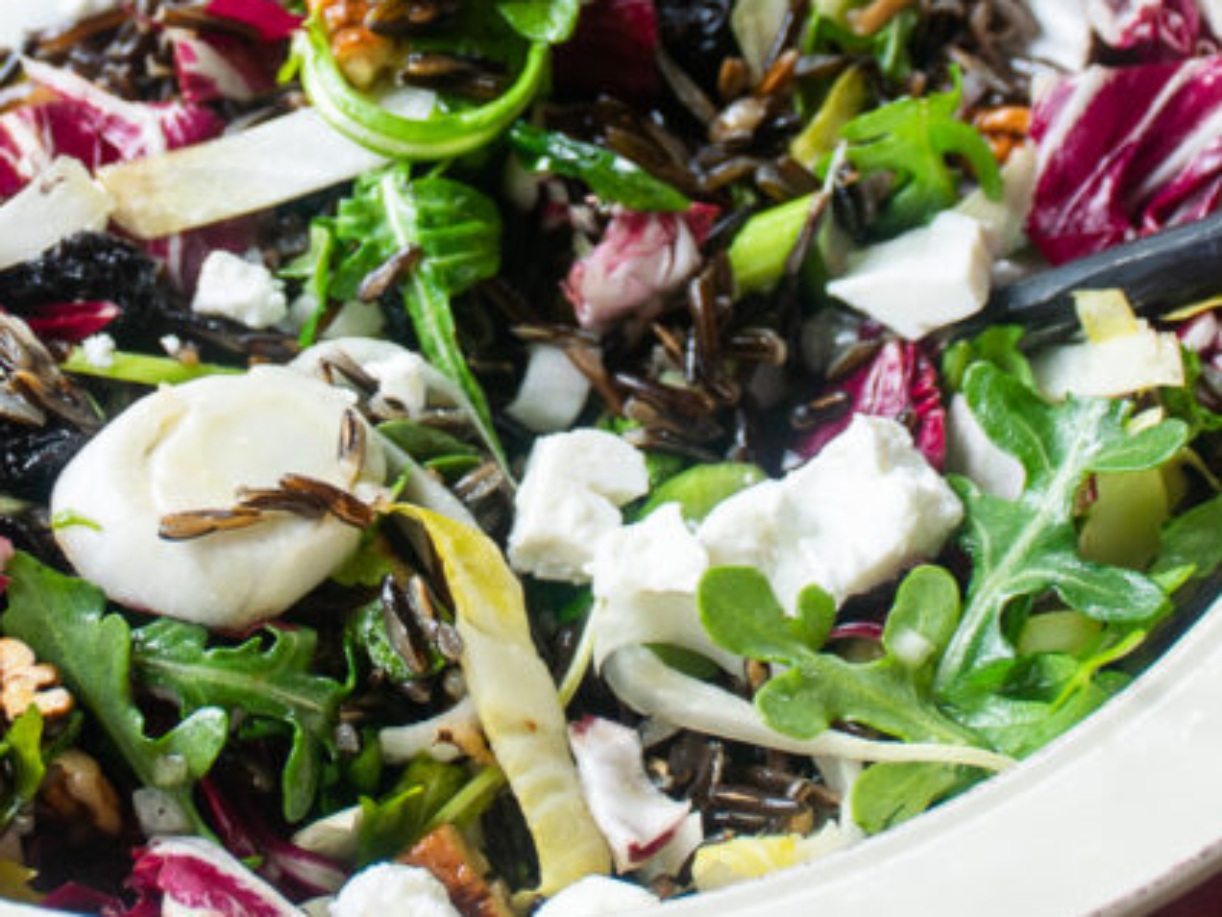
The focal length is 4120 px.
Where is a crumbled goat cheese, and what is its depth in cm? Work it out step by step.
Location: (840, 514)
Edges: (707, 557), (949, 483)
Apparent size = sqrt((949 - 707)**2 + (557 - 483)**2) = 253 px
Physical size ~ 2.8 cm
Depth = focal length * physical size / apparent size = 4120 * 2.8 / 253 = 45.6 cm
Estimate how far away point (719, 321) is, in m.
0.485
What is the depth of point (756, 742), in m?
0.460
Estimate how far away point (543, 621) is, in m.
0.469
